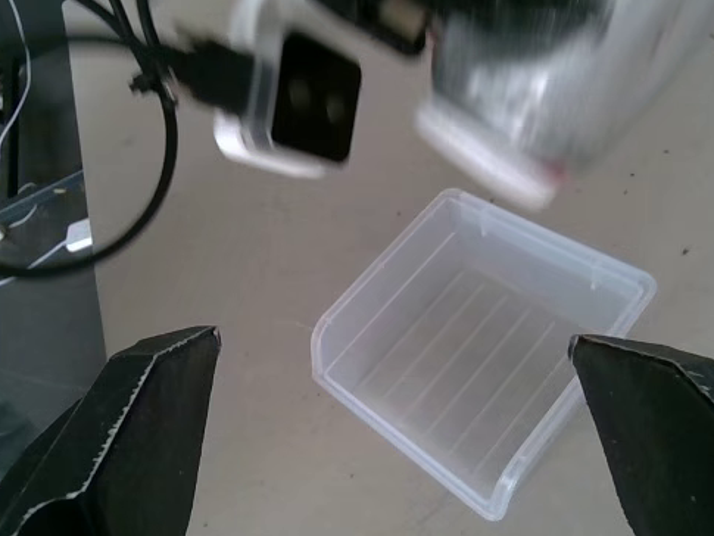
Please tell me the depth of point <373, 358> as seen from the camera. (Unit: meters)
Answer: 0.279 meters from the camera.
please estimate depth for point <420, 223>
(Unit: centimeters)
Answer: 26.7 centimeters from the camera.
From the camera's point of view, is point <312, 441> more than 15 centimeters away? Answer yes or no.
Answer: yes
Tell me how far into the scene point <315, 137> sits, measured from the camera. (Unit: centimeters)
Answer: About 20.7 centimeters from the camera.
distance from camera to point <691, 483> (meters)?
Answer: Somewhere near 0.072 meters.
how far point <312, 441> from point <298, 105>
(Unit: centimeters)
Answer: Best guess: 15.1 centimeters.
